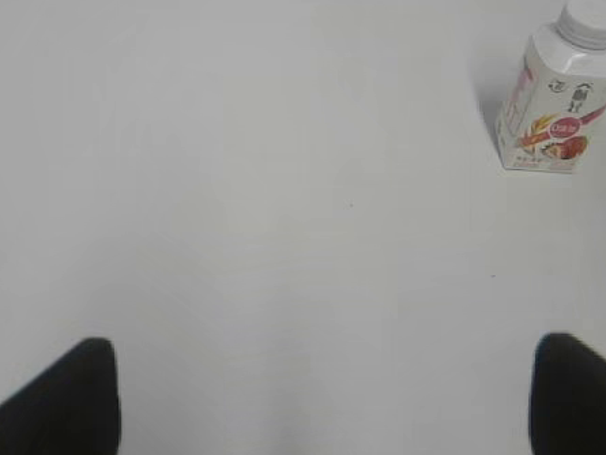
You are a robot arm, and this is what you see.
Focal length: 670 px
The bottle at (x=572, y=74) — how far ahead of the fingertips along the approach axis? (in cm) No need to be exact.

roughly 34 cm

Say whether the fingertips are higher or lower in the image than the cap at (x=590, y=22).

lower

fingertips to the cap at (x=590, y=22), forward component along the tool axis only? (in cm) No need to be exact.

roughly 34 cm

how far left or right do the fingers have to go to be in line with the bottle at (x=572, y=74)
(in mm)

167 mm right

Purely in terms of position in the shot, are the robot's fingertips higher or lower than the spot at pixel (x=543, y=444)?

higher

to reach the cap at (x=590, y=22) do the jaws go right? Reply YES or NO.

YES

